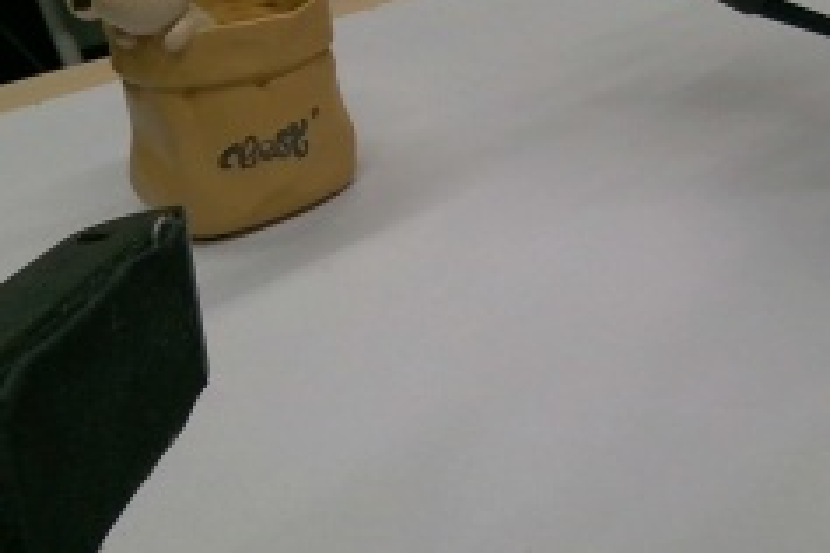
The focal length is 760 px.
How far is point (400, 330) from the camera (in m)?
0.24
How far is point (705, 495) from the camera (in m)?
0.18
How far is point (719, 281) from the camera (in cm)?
25.1
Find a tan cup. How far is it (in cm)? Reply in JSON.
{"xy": [243, 127], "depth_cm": 26.0}
